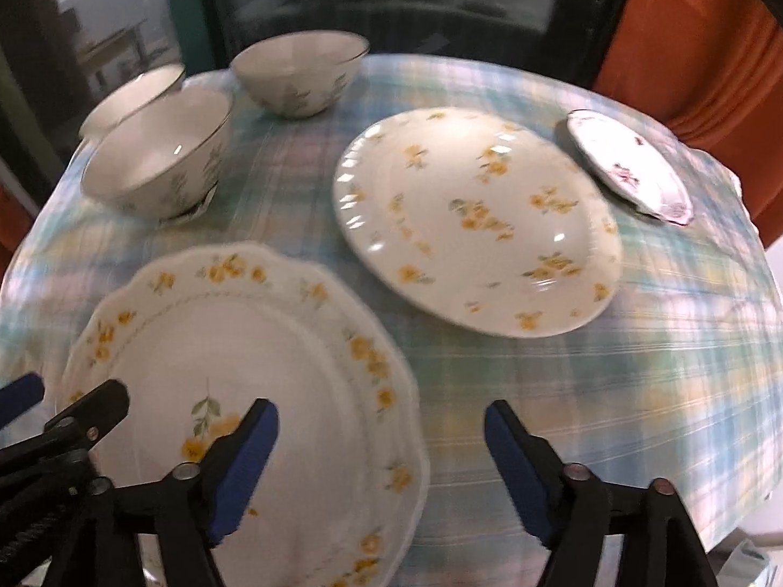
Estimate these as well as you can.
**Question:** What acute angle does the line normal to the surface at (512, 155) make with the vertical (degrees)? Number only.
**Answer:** 37

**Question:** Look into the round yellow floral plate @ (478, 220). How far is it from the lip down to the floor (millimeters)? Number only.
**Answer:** 28

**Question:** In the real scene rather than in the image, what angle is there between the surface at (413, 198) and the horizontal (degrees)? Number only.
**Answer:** 18

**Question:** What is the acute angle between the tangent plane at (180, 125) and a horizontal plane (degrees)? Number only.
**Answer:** 56

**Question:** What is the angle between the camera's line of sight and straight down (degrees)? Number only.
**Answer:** 28

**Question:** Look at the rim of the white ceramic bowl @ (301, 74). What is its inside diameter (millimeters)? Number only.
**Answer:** 113

